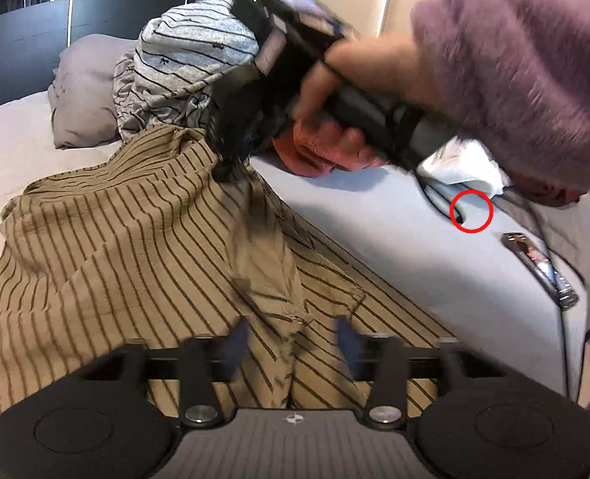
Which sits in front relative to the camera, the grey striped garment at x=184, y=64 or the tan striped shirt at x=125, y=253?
Closer: the tan striped shirt
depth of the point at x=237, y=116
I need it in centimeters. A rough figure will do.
Close to 22cm.
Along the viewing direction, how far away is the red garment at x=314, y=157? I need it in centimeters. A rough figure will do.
Maybe 42cm.
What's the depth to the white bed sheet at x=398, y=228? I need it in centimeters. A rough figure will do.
Around 38cm.
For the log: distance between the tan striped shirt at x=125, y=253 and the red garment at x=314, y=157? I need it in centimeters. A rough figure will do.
Around 28cm.
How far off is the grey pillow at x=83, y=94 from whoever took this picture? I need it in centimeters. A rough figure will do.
Around 50cm.
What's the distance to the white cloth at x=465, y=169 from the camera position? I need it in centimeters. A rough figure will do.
It's roughly 47cm from the lens.
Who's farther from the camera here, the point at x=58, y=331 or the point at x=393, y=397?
That's the point at x=58, y=331.
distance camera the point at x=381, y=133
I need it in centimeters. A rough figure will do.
19cm from the camera.
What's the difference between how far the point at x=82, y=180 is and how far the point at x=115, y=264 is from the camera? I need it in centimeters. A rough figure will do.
The point at x=82, y=180 is 12cm farther back.
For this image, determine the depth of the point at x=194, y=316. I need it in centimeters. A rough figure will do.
20cm, roughly.
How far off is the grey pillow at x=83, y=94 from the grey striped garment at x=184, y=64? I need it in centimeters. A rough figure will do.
Roughly 31cm.
